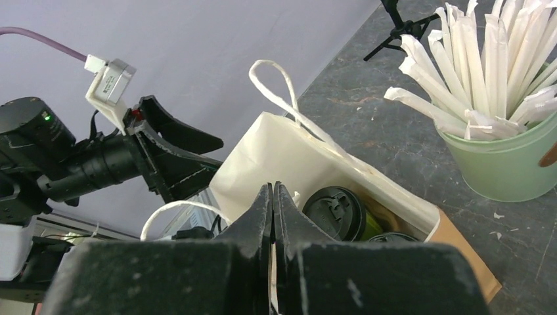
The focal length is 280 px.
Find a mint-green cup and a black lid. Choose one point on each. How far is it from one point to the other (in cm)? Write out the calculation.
Mint-green cup: at (504, 173), depth ≈ 30.2 cm
Black lid: at (333, 208), depth ≈ 35.7 cm
Gap in the image plane ≈ 17.9 cm
Depth gap = 35.7 - 30.2 = 5.5 cm
Straight-line distance = √(gap in the image plane² + depth gap²) = √(17.9² + 5.5²) = 18.7 cm
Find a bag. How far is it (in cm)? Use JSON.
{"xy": [279, 153], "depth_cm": 34.1}
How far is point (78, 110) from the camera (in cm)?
62.1
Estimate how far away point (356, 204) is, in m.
0.34
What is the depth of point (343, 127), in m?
0.60
